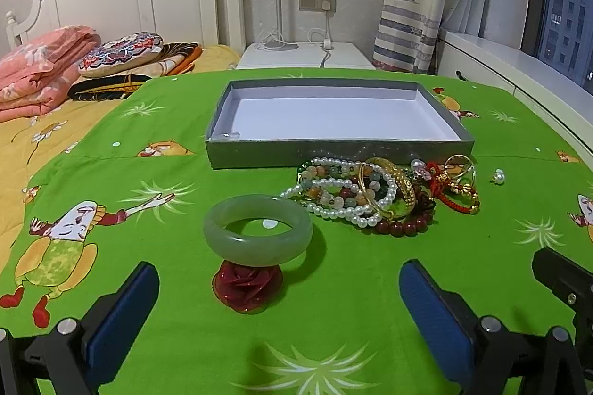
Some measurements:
**If I'm looking through this camera, how far away is the loose pearl earring at <498, 176>?
(1) 0.493 meters (2) 0.261 meters**
2

**Not the pixel distance, the real one: how far is the little red rose trinket at <248, 287> from the green cloth at <328, 344>?
(1) 0.063 meters (2) 0.044 meters**
1

**Could you tell me the width of the little red rose trinket at <248, 287>?
(1) 0.093 meters (2) 0.044 meters (3) 0.021 meters**
2

**Let me know the depth of the little red rose trinket at <248, 287>.
(1) 0.391 meters (2) 0.178 meters**
2

**The grey tray at <337, 151> and the green cloth at <328, 344>: which of them is farther from the lens?
(1) the green cloth (2) the grey tray**
2

